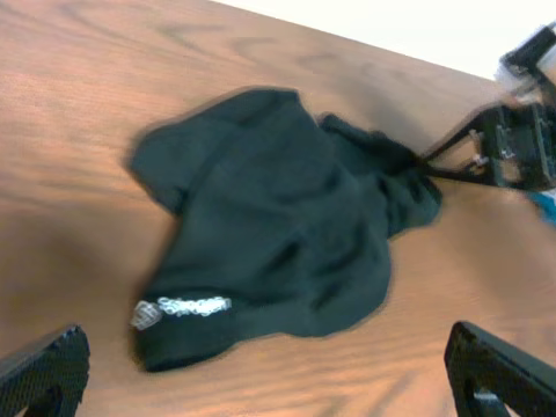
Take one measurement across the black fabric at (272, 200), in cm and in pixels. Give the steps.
Actual size ≈ 22.0 cm
Edge pixels: (249, 92), (302, 335)
Size in pixels = √((302 - 249)² + (335 - 92)²) = 249 px
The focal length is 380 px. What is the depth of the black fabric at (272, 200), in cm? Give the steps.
Distance from the camera = focal length × actual size / size in pixels = 380 × 22.0 / 249 = 33.6 cm
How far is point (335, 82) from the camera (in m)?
0.567
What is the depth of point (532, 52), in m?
0.313
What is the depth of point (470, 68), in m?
0.841
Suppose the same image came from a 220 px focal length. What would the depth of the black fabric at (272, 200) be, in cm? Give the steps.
Distance from the camera = focal length × actual size / size in pixels = 220 × 22.0 / 249 = 19.4 cm
